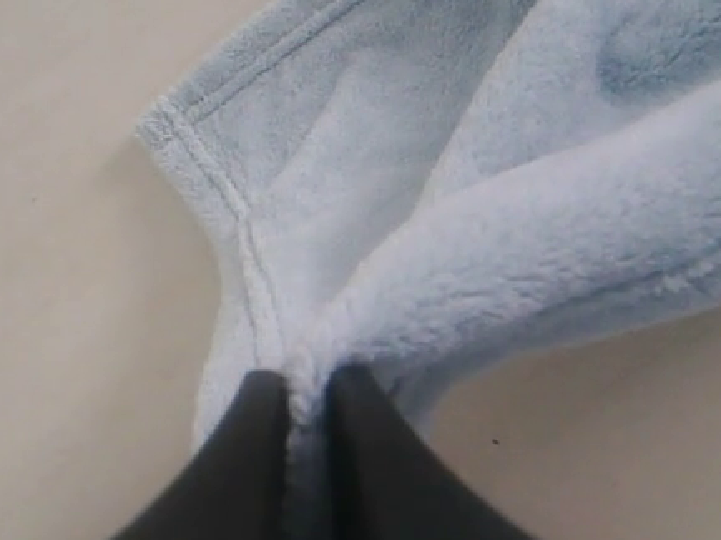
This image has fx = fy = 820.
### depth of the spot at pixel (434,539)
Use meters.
0.073 meters.

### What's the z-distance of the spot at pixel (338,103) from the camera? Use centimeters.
31.8 centimeters.

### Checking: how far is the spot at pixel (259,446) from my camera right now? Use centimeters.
9.0 centimeters.

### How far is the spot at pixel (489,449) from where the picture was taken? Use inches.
12.0 inches.

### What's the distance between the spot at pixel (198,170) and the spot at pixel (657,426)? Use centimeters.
19.7 centimeters.

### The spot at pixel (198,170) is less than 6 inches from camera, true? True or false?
False.

